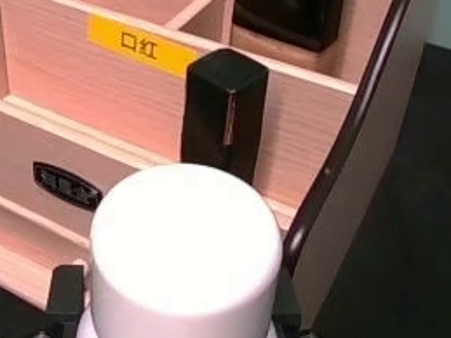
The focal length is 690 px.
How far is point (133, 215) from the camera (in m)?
0.126
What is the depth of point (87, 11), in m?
0.277
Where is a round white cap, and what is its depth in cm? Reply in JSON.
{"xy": [187, 241], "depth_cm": 12.0}
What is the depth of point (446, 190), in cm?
34.5
